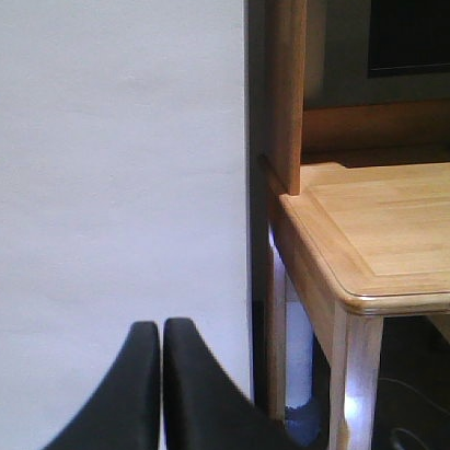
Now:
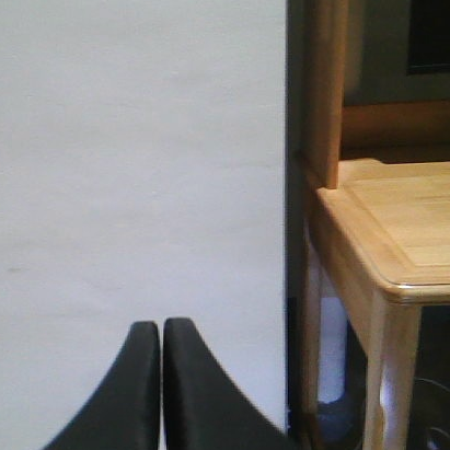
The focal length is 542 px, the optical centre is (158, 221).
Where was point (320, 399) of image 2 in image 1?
[287, 404]
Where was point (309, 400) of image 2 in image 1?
[276, 407]
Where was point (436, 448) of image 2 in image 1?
[403, 449]
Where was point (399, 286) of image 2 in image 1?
[360, 297]
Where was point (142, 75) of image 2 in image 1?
[98, 78]
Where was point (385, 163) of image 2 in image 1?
[348, 167]
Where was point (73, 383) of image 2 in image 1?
[34, 399]
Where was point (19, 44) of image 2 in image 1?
out of view
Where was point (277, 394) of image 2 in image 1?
hidden
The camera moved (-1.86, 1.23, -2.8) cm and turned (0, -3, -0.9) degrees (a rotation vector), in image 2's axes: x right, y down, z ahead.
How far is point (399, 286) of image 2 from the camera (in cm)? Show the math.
Match in image 1: (360, 297)
Lens distortion: small
Corrected for the turn = (360, 297) rotated by (0, 3, 0.9) degrees = (392, 302)
Parallax in y = 302 − 286 = 16 px
Pixels from centre = 302 − 221 = 81 px
Depth = (focal length × move down − pixels from centre × move ahead) / parallax = (542 × 1.23 − 81 × (-2.8)) / 16 = (666.66 − (-226.8)) / 16 = 893.46 / 16 = 55.8 cm
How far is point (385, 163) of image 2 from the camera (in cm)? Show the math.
Match in image 1: (348, 167)
Lens distortion: small
Corrected for the turn = (348, 167) rotated by (0, 3, 0.9) degrees = (381, 169)
Parallax in y = 169 − 163 = 6 px, too small to triangulate
Estimated depth ≈ 91.9 cm
